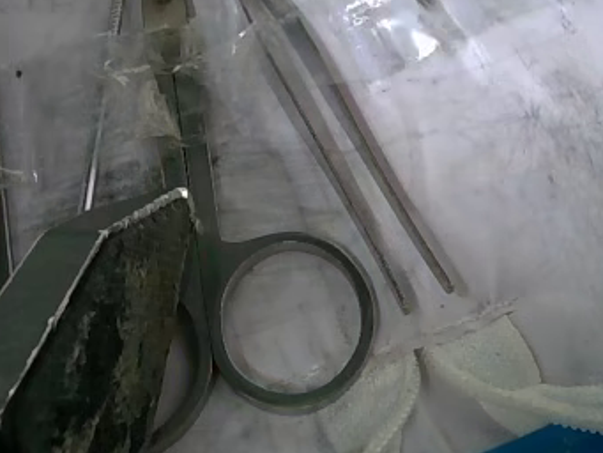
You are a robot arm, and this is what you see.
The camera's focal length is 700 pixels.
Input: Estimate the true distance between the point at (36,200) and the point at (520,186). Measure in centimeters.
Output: 7.7
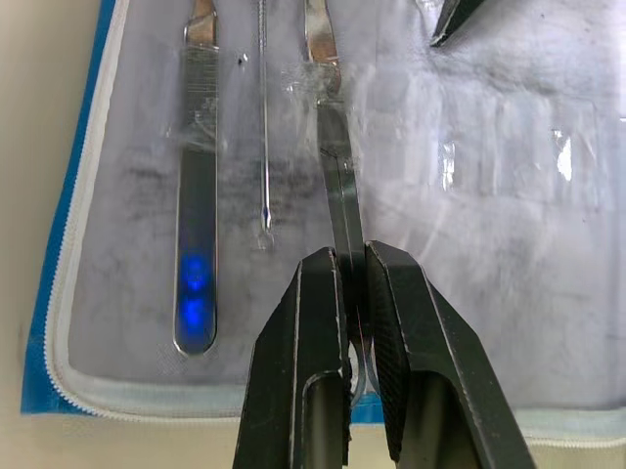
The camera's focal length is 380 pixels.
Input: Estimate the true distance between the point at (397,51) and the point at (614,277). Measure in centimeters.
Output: 10.8
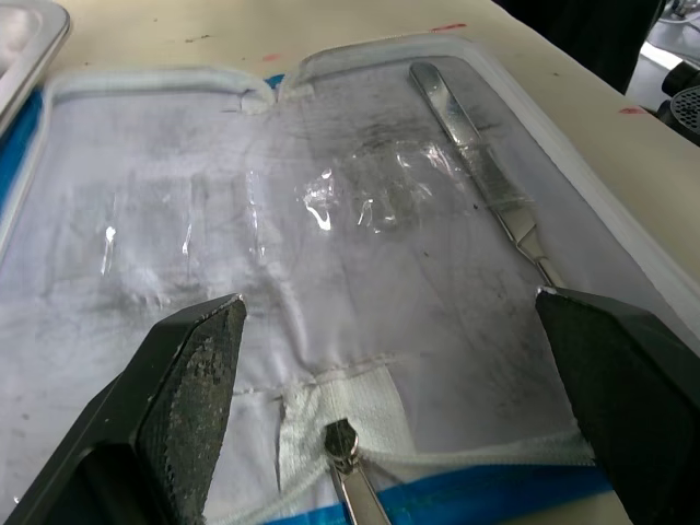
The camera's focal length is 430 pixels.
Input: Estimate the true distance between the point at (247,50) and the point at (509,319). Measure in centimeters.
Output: 18.2
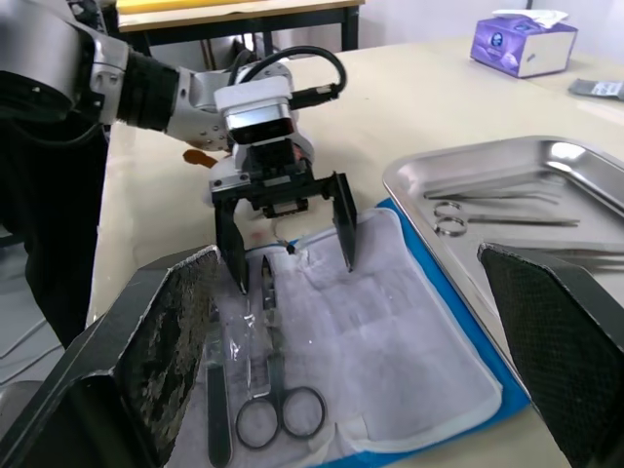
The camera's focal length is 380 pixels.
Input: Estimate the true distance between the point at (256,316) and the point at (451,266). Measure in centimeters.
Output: 13.7
